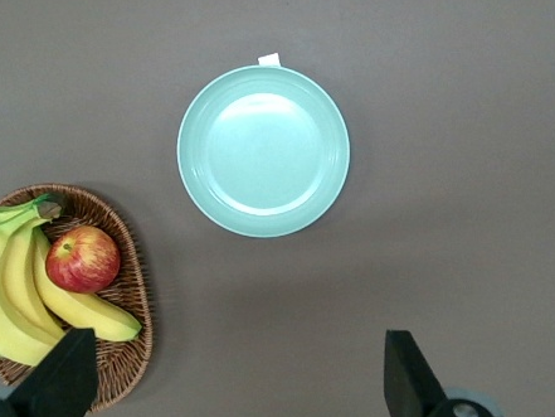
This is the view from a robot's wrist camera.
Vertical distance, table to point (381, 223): 0 millimeters
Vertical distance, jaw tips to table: 422 millimeters
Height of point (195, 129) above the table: 17 millimeters
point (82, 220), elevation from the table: 19 millimeters
